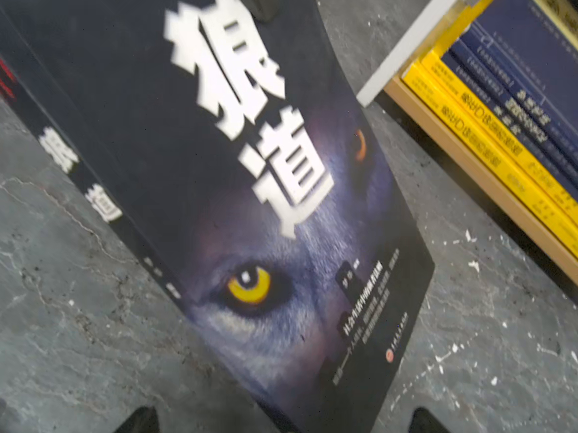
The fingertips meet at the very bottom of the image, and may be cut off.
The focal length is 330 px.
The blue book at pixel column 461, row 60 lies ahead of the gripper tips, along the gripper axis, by 193 millimeters.
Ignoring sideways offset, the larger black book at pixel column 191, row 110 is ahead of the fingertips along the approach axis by 66 millimeters.
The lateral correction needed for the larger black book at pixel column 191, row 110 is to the left.
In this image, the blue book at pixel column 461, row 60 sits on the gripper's right.
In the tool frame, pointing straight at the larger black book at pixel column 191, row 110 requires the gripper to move up.
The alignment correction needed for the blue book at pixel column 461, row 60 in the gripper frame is 127 millimeters to the right and 84 millimeters up.
